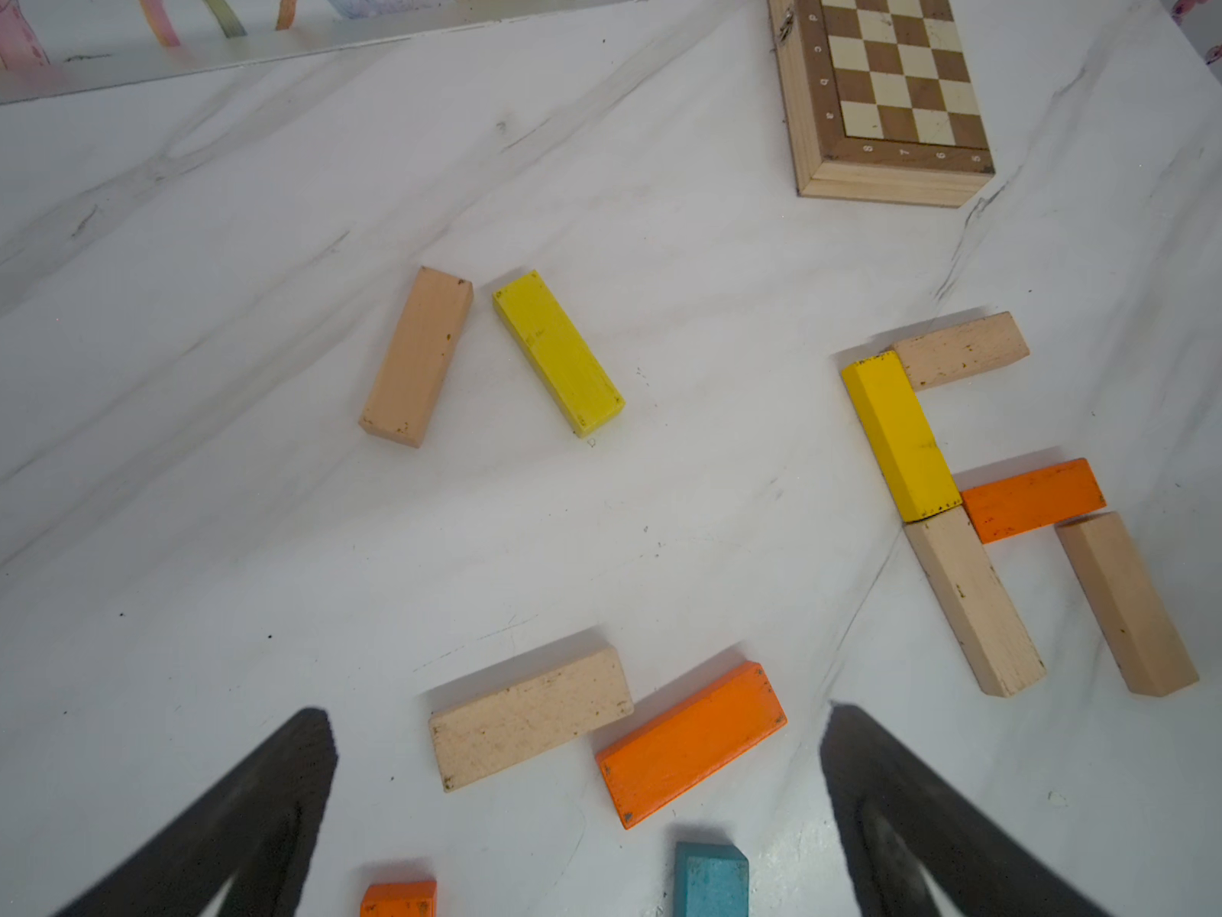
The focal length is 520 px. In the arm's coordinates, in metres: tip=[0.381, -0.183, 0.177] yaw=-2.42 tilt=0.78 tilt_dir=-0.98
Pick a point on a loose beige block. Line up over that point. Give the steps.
Loose beige block: at (528, 720)
Where the gripper would land: (539, 665)
Offset right in the image ≈ -0.004 m
Offset up in the image ≈ -0.020 m
Image right, in the arm's axes = (cos(yaw), sin(yaw)) = (cos(-2.42), sin(-2.42)) = (-0.751, -0.661)
Image up, in the arm's axes = (-sin(yaw), cos(yaw)) = (0.661, -0.751)
Move = offset right × image right + offset up × image up = -0.004 × (-0.751, -0.661) + (-0.020) × (0.661, -0.751) = (-0.010, 0.018) m
New position = tip + move = (0.381, -0.183) + (-0.010, 0.018) = (0.371, -0.165) m
Length of the move = √((-0.010)² + 0.018²) = 0.021 m
Lined up to begin with (within 0.02 m)? 0.021 ≥ 0.02, so no
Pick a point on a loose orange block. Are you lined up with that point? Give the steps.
Loose orange block: at (693, 743)
Where the gripper would land: (539, 665)
Offset right in the image ≈ 0.071 m
Offset up in the image ≈ -0.032 m
Image right, in the arm's axes = (cos(yaw), sin(yaw)) = (cos(-2.42), sin(-2.42)) = (-0.751, -0.661)
Image up, in the arm's axes = (-sin(yaw), cos(yaw)) = (0.661, -0.751)
Move = offset right × image right + offset up × image up = 0.071 × (-0.751, -0.661) + (-0.032) × (0.661, -0.751) = (-0.074, -0.023) m
New position = tip + move = (0.381, -0.183) + (-0.074, -0.023) = (0.307, -0.206) m
Length of the move = √((-0.074)² + (-0.023)²) = 0.077 m
Lined up (within 0.02 m)? 0.077 ≥ 0.02, so no
